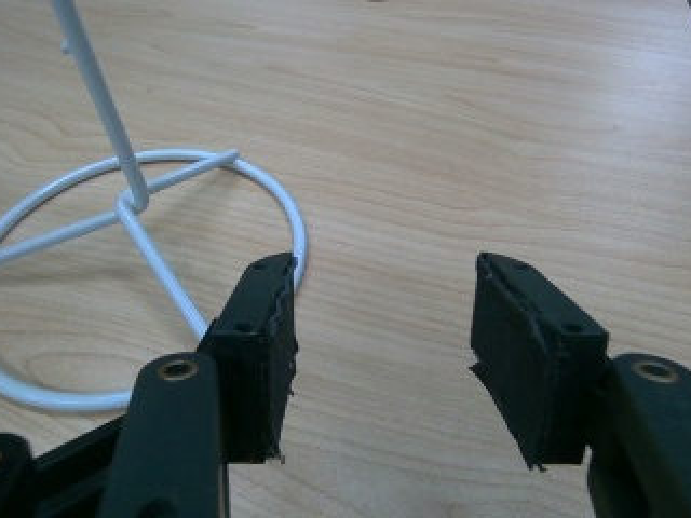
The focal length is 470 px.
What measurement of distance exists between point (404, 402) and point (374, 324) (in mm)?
31

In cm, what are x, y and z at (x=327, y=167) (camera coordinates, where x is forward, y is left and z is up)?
(23.3, 0.9, 4.5)

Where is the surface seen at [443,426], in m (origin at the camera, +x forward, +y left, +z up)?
(0.146, -0.031, -0.052)

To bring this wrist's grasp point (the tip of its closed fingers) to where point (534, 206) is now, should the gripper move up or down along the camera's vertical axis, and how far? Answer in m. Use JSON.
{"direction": "up", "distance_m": 0.031}

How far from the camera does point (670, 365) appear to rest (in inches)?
2.74

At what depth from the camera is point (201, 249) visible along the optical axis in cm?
19.6

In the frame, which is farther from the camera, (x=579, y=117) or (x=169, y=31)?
(x=169, y=31)

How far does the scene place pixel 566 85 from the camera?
28.8 cm

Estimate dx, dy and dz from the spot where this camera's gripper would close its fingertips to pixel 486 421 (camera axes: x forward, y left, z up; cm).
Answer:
(3.5, -3.6, -4.5)

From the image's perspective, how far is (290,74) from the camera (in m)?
0.296

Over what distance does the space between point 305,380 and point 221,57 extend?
0.246 m

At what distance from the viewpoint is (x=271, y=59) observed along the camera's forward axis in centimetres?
31.0

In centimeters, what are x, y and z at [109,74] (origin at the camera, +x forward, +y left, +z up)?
(29.7, 15.0, 11.8)

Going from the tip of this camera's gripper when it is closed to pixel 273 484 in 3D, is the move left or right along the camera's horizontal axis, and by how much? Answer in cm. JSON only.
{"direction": "left", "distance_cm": 2.9}

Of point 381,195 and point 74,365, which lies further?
point 381,195

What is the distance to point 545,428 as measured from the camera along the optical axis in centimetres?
7.6

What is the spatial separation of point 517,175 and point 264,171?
12.2 cm

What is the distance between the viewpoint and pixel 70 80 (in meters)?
0.291

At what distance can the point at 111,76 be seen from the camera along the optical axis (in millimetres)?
295

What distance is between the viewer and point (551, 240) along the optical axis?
0.199m

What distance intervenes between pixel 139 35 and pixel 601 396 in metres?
0.372

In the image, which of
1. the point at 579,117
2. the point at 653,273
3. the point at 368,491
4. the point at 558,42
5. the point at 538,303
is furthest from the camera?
the point at 558,42

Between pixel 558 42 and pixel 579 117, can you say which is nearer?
pixel 579 117

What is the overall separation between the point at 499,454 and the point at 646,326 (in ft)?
0.256

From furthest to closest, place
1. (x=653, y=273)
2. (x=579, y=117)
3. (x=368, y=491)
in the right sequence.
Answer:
(x=579, y=117)
(x=653, y=273)
(x=368, y=491)

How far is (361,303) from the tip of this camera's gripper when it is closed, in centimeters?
6.6

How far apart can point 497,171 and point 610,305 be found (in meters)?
0.084
